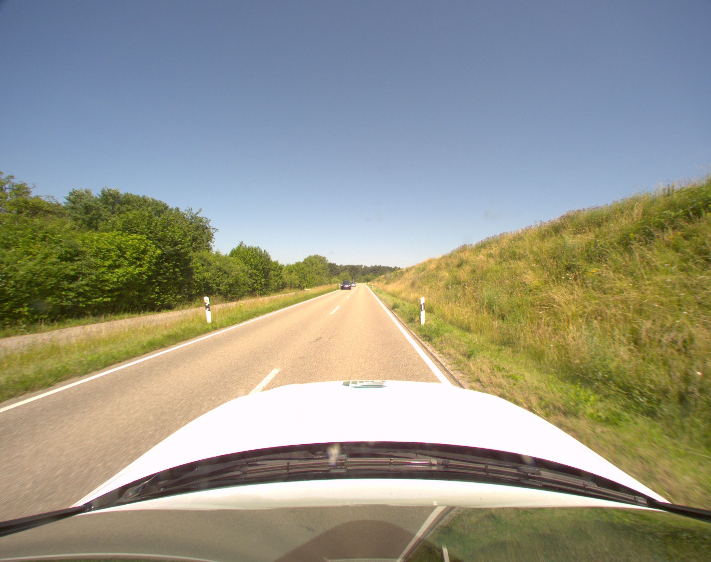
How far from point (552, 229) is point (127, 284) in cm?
2322

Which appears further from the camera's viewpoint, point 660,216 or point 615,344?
point 660,216

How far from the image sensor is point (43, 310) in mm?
10800

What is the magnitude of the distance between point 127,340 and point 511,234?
2245cm

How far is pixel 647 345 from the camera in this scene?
13.0 feet

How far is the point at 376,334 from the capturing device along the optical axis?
7.59m

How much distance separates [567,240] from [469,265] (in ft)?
26.0

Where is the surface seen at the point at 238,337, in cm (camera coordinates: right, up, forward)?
(-333, -155, 725)

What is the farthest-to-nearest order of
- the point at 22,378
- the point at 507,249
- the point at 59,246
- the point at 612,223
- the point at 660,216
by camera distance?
the point at 507,249
the point at 59,246
the point at 612,223
the point at 660,216
the point at 22,378

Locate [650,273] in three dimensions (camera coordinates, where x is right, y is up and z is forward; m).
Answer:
(6.41, 0.14, 5.87)

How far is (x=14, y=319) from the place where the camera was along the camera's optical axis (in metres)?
9.93

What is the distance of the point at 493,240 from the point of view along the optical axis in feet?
72.6

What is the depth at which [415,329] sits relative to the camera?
814 cm

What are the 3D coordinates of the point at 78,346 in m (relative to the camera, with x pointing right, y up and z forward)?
(-7.07, -1.66, 6.67)

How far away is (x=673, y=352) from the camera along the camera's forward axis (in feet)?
13.3

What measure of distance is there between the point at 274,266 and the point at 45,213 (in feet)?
73.7

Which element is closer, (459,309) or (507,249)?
(459,309)

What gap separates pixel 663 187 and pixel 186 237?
78.2ft

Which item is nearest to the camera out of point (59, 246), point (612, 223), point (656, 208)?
point (656, 208)

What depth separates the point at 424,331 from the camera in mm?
7386

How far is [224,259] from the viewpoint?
82.0 ft

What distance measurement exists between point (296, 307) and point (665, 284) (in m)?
14.1

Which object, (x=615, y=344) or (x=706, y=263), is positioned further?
(x=706, y=263)
